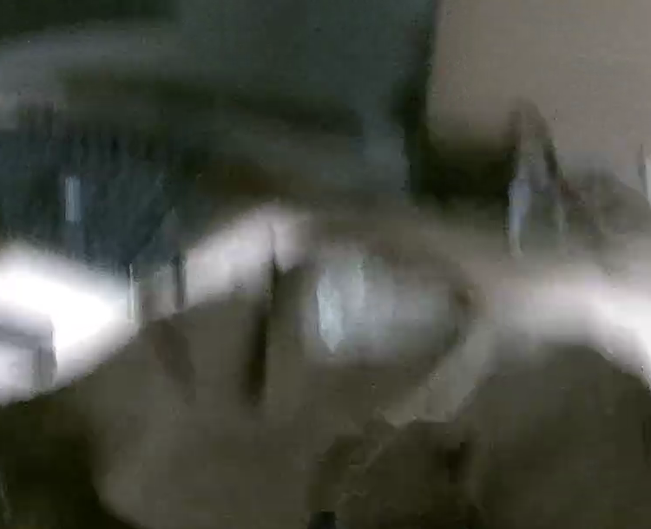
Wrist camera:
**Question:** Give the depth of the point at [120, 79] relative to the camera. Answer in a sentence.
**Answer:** The estimated depth of the point at [120, 79] from the camera is 47.6 cm.

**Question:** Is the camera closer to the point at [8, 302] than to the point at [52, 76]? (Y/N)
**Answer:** Y

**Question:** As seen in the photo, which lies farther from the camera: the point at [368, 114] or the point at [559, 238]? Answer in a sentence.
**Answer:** Measured from the camera, the farther of the point at [368, 114] and the point at [559, 238] is the point at [559, 238].

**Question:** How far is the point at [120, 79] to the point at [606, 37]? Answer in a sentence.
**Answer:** The distance of the point at [120, 79] from the point at [606, 37] is about 36.2 cm.

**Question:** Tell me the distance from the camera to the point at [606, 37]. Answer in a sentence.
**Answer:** From the viewpoint of this photo, the point at [606, 37] is 42.2 cm away.

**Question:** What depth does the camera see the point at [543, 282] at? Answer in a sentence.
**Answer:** In this image, the depth of the point at [543, 282] is roughly 40.2 cm.

